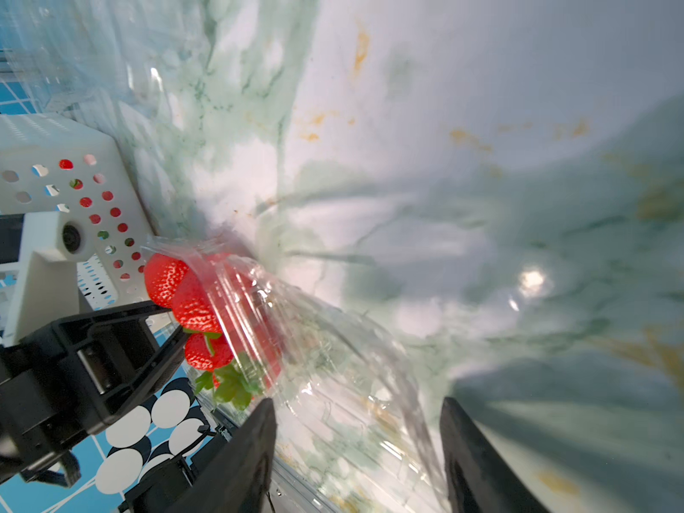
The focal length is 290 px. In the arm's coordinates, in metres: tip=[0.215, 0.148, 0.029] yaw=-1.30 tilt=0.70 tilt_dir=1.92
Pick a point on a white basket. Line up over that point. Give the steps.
White basket: pixel (21, 150)
Going straight down, the gripper lands at: (384, 371)
Gap right in the image ~ -0.251 m
Gap up in the image ~ 0.051 m
Image right, in the arm's axes = (cos(yaw), sin(yaw)) = (cos(-1.30), sin(-1.30)) = (0.267, -0.964)
Image up, in the arm's axes = (-sin(yaw), cos(yaw)) = (0.964, 0.267)
Move = gap right * image right + gap up * image up = -0.251 * (0.267, -0.964) + 0.051 * (0.964, 0.267) = (-0.018, 0.256) m
Target = tip + move = (0.215, 0.148) + (-0.018, 0.256) = (0.197, 0.404) m
Length of the move = sqrt((-0.018)**2 + 0.256**2) = 0.257 m
Lined up before the move (within 0.02 m)? 0.257 >= 0.02, so no
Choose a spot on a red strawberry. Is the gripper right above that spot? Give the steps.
Red strawberry: pixel (166, 269)
Going straight down, the gripper lands at: (384, 371)
Gap right in the image ~ -0.122 m
Gap up in the image ~ 0.007 m
Image right, in the arm's axes = (cos(yaw), sin(yaw)) = (cos(-1.30), sin(-1.30)) = (0.267, -0.964)
Image up, in the arm's axes = (-sin(yaw), cos(yaw)) = (0.964, 0.267)
Move = gap right * image right + gap up * image up = -0.122 * (0.267, -0.964) + 0.007 * (0.964, 0.267) = (-0.026, 0.119) m
Target = tip + move = (0.215, 0.148) + (-0.026, 0.119) = (0.189, 0.267) m
Length of the move = sqrt((-0.026)**2 + 0.119**2) = 0.122 m
Lined up (within 0.02 m)? 0.122 >= 0.02, so no
